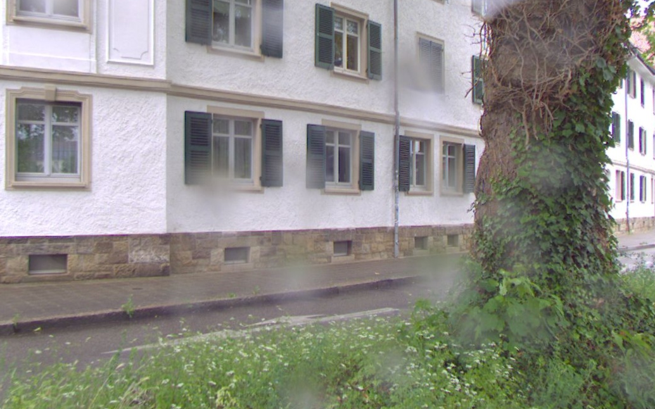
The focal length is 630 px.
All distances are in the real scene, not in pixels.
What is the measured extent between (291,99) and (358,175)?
299 centimetres

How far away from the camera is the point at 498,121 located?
5.14 m

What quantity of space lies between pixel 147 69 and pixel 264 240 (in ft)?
14.9

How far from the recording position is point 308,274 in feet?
43.0

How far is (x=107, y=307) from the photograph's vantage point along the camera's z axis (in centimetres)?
904

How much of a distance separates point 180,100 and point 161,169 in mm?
1532

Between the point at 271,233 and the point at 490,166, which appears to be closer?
the point at 490,166

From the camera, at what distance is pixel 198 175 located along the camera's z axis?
13308 millimetres

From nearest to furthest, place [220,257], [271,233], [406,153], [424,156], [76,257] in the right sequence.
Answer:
[76,257] → [220,257] → [271,233] → [406,153] → [424,156]

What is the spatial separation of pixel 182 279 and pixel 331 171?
6.21 m

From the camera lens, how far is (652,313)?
6.92 metres

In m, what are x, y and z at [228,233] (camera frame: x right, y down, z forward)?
(-2.20, 0.63, 13.74)

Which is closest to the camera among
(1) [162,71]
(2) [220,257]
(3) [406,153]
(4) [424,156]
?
(1) [162,71]

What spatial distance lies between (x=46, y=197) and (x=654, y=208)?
41060mm

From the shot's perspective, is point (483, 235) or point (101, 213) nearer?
point (483, 235)

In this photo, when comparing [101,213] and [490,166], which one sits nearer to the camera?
[490,166]

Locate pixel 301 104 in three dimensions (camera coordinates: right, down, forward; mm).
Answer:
(-631, -2335, 15182)

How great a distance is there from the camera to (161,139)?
12582 mm

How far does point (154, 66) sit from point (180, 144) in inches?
64.3

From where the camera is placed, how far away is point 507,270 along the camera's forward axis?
14.0 feet

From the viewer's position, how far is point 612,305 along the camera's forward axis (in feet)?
26.0

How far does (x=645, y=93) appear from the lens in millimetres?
41192

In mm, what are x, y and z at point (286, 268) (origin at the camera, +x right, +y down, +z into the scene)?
(-952, 1397, 14357)
